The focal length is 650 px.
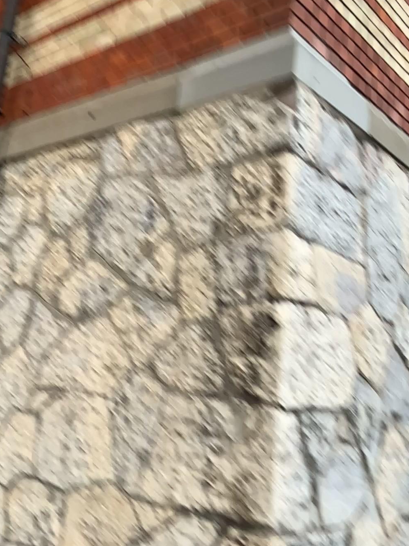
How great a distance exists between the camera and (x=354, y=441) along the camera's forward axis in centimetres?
256

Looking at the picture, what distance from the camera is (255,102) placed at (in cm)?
260

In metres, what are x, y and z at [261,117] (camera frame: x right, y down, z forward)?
(0.23, -0.62, 2.59)

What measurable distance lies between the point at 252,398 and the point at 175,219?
0.77 metres

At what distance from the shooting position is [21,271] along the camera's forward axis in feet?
10.9

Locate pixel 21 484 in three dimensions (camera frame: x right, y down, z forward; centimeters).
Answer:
(-79, 91, 291)

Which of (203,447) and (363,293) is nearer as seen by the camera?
(203,447)

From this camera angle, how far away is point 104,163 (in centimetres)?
298

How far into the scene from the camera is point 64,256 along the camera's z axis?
3.08 meters

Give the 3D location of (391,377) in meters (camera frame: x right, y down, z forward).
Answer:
(0.82, 0.45, 2.93)

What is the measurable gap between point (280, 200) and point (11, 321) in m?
1.60

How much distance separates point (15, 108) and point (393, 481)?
2835 mm

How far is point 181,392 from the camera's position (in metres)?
2.46

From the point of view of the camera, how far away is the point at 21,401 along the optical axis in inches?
121

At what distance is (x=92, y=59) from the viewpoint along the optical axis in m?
3.44

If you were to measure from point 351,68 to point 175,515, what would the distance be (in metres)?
2.12

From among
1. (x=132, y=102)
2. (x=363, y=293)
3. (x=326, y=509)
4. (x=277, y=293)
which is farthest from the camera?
(x=132, y=102)

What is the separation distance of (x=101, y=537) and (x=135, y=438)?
380 millimetres

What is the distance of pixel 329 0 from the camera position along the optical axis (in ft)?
9.70

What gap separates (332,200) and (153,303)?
83cm

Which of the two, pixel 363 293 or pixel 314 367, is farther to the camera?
pixel 363 293

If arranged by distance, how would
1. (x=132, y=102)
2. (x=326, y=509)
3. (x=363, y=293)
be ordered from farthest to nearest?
(x=132, y=102)
(x=363, y=293)
(x=326, y=509)
